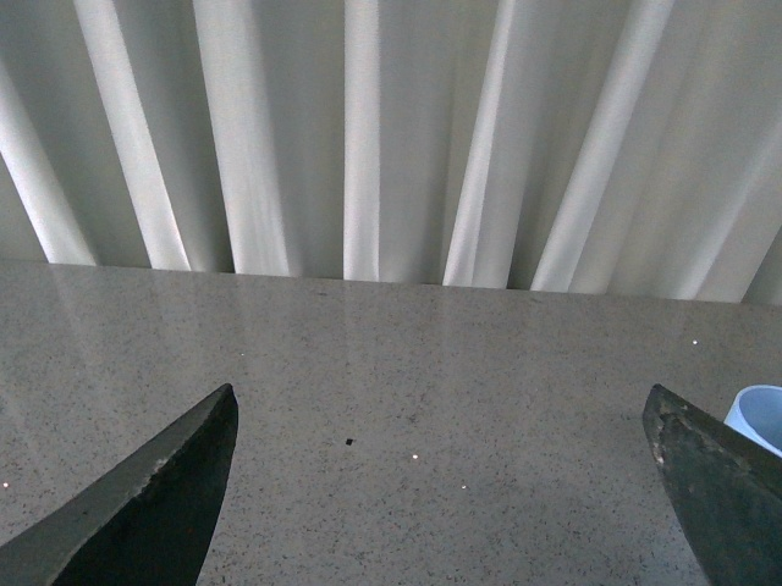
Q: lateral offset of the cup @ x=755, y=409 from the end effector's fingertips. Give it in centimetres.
The lateral offset of the cup @ x=755, y=409 from the gripper fingertips is 26.3 centimetres to the right.
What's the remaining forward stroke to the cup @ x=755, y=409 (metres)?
In the gripper's forward direction, the gap from the tips to the cup @ x=755, y=409 measures 0.193 metres.
